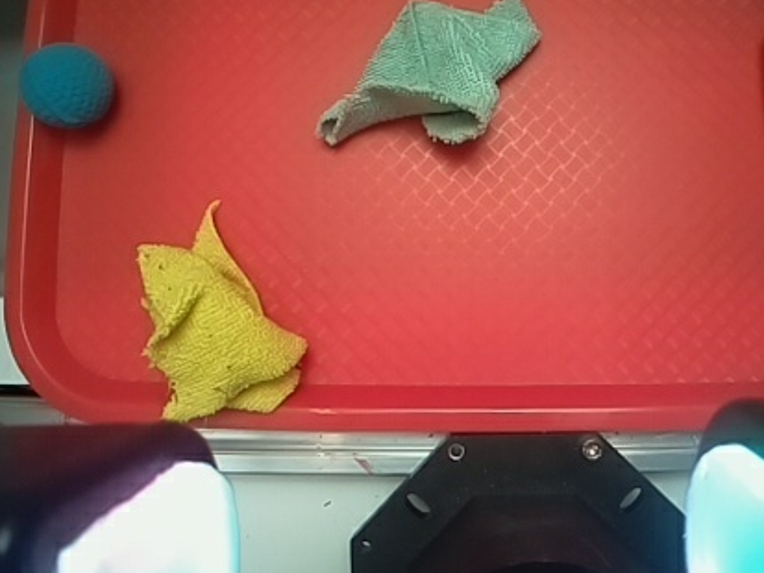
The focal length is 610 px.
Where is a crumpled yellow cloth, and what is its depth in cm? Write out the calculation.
Location: (211, 322)
Edge pixels: (155, 245), (252, 411)
Size in the image = √((252 - 155)² + (411 - 245)²) = 192 px
Actual size ≈ 8.4 cm
Depth = focal length · actual size / size in the image = 610 · 8.4 / 192 = 26.7 cm
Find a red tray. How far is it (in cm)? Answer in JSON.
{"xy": [616, 322], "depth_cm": 28.9}
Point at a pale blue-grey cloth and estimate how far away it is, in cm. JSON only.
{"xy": [431, 76], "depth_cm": 27.6}
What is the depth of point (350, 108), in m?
0.278
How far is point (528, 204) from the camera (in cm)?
29.5
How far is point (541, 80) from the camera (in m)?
0.301
